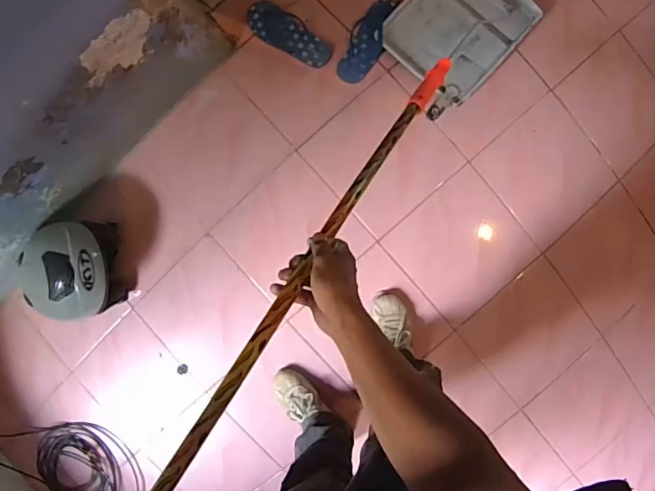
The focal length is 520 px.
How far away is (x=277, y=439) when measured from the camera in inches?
51.35

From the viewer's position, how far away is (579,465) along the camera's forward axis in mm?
1235

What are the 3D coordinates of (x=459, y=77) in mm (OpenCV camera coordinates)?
(315, -406, 1171)

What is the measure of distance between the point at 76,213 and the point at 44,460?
0.764 metres

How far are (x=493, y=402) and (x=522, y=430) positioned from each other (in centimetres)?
13.0

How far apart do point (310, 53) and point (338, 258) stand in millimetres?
757

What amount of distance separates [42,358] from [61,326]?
0.129 m

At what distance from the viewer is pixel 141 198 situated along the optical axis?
1.249 meters

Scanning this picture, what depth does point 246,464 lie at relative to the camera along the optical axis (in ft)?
4.343

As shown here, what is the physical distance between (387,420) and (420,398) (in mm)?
40

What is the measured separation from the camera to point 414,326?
1.253 metres

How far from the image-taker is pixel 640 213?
1.210m

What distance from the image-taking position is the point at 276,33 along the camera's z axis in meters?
1.204

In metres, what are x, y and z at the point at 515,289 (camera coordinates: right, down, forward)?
(0.473, 0.107, 1.242)

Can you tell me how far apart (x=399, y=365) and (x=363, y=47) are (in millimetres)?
926

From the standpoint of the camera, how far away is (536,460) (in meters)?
1.238

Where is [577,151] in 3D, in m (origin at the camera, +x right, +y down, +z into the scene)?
(0.632, -0.245, 1.192)

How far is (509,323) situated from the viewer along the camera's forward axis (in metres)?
1.255
